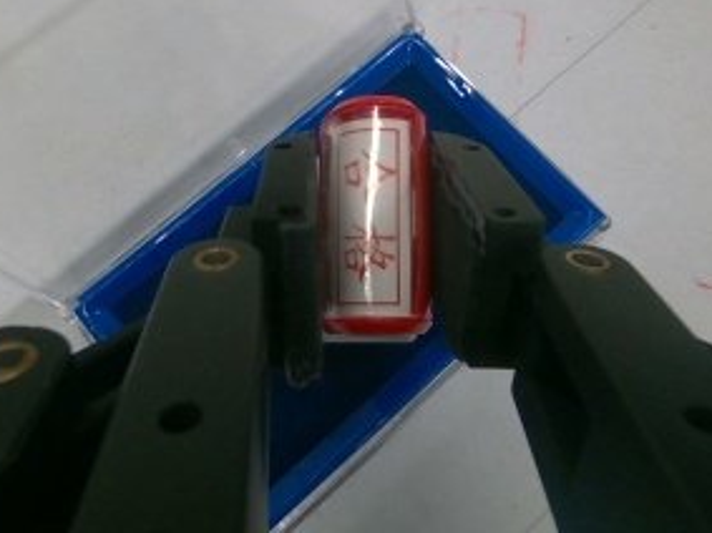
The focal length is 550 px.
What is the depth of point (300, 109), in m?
0.184
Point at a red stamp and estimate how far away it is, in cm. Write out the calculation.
Position in the image: (376, 219)
Edges: (373, 96), (373, 340)
Span in pixels = 340 - 96 = 244 px
Real span ≈ 4.8 cm
Distance from the camera = focal length × real span / span in pixels = 550 × 4.8 / 244 = 10.8 cm
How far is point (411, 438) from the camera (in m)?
0.160
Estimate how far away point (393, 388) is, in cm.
14.8
